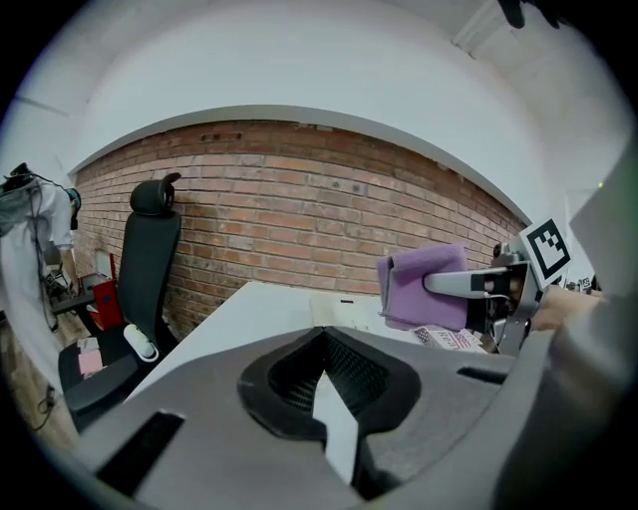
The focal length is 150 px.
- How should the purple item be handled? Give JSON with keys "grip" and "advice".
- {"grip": "gentle pinch on an edge", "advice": "lift slowly and keep clear of the other gripper next to it"}
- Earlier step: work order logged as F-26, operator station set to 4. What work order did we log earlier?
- F-26
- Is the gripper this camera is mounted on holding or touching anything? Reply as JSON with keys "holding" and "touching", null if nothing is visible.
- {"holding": null, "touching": null}
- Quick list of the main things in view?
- office chair, brick wall, white table, purple cloth, marker tag, person
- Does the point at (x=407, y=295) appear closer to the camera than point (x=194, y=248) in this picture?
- Yes.
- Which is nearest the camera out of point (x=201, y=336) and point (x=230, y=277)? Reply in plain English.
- Point (x=201, y=336) sits closer.
